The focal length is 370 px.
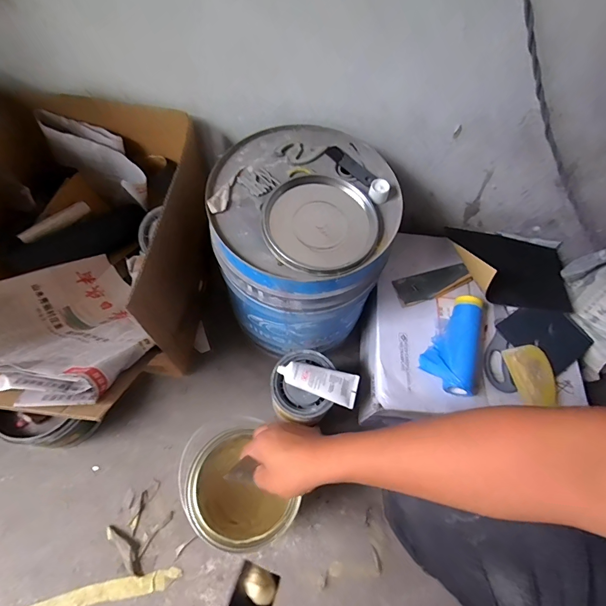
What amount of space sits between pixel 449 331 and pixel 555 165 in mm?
296

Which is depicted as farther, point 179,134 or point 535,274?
point 535,274

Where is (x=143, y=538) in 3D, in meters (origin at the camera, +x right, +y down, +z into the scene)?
(-0.270, 0.397, 0.622)

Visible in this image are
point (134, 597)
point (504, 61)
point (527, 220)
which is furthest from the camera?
point (527, 220)

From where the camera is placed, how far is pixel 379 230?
0.483m

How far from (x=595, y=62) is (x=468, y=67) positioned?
158 millimetres

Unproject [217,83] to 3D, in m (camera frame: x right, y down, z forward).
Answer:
(-0.128, -0.332, 0.556)

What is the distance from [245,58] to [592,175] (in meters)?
0.559

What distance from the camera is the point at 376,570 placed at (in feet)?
2.023

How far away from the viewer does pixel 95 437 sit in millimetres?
681

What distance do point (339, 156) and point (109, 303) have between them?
0.483 metres

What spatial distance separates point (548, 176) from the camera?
587 mm

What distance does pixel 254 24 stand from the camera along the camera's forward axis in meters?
0.490

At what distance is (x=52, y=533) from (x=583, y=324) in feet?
3.273

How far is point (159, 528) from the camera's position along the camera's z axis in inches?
24.85

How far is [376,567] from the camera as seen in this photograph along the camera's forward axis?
619 mm

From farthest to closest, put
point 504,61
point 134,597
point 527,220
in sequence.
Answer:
point 527,220, point 134,597, point 504,61

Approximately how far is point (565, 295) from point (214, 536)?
0.730m

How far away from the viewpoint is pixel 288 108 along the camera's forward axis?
56.1 cm

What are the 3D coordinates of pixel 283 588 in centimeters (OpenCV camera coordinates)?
(-3.2, 46.6, 60.1)

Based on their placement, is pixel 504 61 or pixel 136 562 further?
pixel 136 562

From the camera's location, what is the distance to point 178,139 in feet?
1.985
